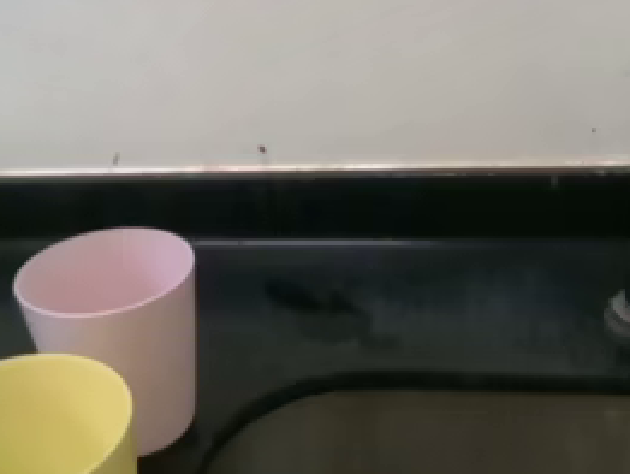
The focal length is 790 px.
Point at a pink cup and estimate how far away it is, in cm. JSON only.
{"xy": [111, 328], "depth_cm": 30.3}
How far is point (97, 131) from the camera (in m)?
0.51
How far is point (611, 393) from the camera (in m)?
0.35
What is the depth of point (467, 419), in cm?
34.5
